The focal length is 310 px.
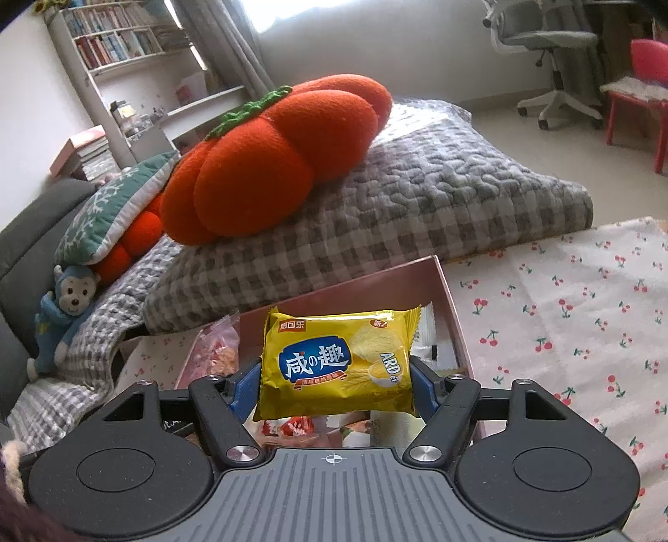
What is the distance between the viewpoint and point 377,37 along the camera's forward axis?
1.454 m

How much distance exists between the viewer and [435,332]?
20.8 cm

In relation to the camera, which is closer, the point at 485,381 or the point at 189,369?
the point at 485,381

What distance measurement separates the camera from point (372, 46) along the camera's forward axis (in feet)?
4.926

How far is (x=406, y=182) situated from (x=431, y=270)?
0.119 m

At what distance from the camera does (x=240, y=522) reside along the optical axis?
0.038m

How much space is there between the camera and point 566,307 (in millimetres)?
200

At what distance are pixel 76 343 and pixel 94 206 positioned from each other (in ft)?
1.010

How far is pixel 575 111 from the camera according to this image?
3.543 feet

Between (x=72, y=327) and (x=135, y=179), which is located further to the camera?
(x=135, y=179)

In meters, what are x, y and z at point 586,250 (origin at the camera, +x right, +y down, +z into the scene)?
(0.238, -0.035, 0.223)

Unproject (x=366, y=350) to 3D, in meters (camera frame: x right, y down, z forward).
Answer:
(0.013, 0.026, 0.125)

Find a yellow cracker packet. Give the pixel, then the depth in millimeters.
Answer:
[338, 365], 122 millimeters

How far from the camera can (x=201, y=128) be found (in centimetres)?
138.8

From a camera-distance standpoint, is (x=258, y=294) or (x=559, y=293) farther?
(x=258, y=294)

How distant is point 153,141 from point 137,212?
81.5 cm

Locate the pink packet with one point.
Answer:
(217, 350)

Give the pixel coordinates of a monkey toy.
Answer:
(63,309)

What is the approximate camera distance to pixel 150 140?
1.136 m

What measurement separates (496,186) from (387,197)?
0.116 m
